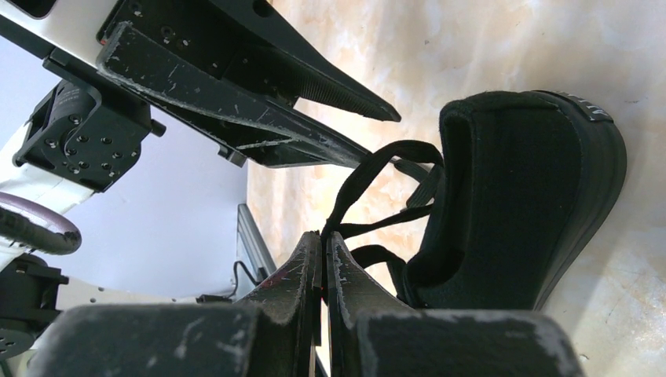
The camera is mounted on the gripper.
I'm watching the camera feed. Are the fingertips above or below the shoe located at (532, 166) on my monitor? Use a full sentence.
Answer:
The fingertips appear below the shoe located at (532, 166) in the photo.
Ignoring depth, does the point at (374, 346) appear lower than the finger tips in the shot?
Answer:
Yes.
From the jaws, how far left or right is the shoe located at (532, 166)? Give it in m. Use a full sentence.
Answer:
The left/right gap between the gripper fingers and the shoe located at (532, 166) measures 0.076 meters to the right.
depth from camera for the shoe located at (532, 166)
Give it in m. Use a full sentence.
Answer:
The shoe located at (532, 166) appears at a camera distance of 0.122 meters.
